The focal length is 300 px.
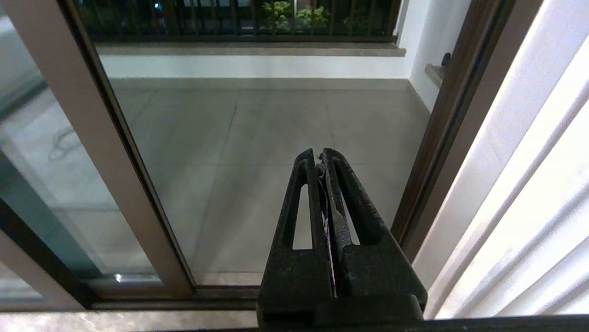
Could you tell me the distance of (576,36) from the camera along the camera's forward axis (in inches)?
12.05

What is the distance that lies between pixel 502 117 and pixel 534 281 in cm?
23.9

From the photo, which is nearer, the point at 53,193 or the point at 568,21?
the point at 568,21

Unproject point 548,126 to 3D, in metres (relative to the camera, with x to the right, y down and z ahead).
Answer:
(0.304, -0.050, 0.350)

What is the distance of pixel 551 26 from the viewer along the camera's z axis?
0.329m

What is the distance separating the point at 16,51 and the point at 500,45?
2.310ft

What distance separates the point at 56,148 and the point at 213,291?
62.1cm

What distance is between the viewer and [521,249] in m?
0.429

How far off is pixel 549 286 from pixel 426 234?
0.259 metres

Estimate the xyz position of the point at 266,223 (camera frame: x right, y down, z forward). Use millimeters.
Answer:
(-120, 230, 1223)

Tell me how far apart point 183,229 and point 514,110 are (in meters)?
1.151

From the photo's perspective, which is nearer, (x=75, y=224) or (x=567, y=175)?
(x=567, y=175)

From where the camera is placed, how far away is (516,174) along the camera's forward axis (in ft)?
1.333

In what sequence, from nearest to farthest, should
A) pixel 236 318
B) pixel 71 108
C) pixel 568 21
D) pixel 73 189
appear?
1. pixel 568 21
2. pixel 71 108
3. pixel 73 189
4. pixel 236 318

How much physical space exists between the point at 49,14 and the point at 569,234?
74.1cm

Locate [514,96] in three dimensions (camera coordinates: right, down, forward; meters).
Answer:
(0.290, -0.094, 0.387)

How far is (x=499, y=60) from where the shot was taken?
39.5 cm

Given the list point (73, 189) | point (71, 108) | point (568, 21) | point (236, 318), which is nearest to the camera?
point (568, 21)

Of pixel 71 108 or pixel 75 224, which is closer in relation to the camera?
pixel 71 108

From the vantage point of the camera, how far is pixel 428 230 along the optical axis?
636 millimetres

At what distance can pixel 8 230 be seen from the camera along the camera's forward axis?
0.711 m

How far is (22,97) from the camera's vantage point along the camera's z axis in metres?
0.503

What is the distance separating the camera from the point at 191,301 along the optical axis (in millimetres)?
976
